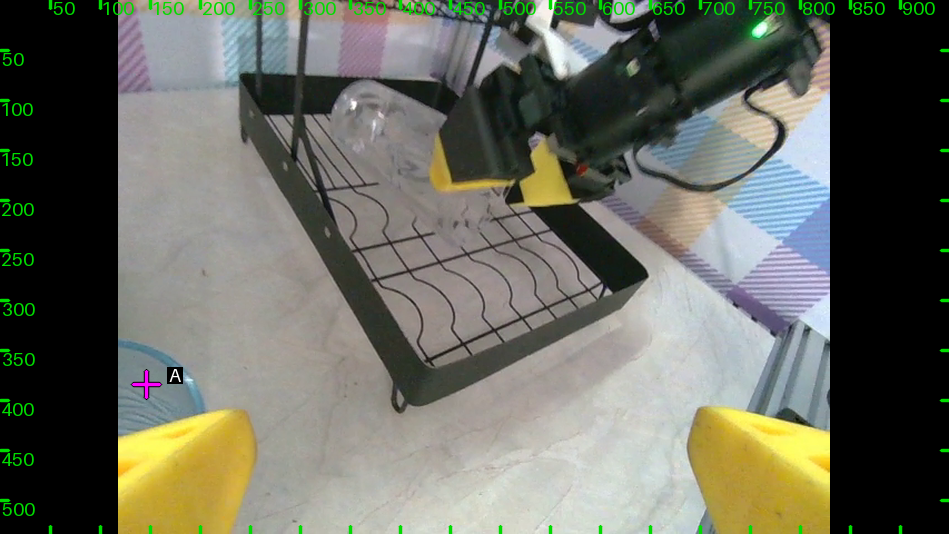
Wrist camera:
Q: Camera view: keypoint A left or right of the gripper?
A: left
